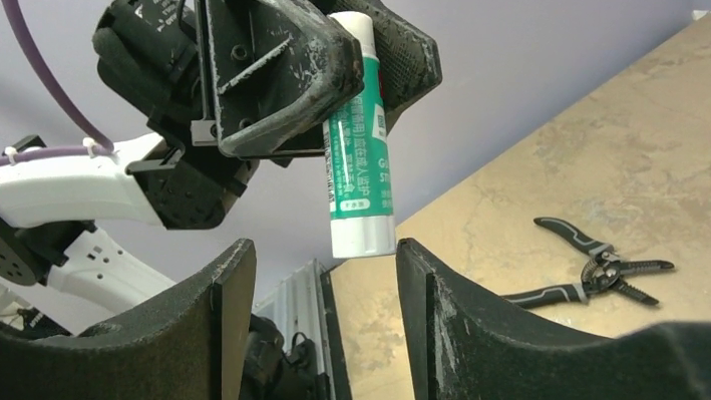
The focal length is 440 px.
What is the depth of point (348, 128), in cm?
12.6
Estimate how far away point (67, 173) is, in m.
0.341
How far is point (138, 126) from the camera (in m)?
0.669
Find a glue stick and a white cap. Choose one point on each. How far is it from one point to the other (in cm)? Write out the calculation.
Glue stick: at (353, 128), depth ≈ 12.6 cm
White cap: at (362, 235), depth ≈ 12.5 cm
Gap in the image plane ≈ 3.1 cm
Depth gap = 12.6 - 12.5 = 0.1 cm
Straight-line distance = √(gap in the image plane² + depth gap²) = √(3.1² + 0.1²) = 3.1 cm
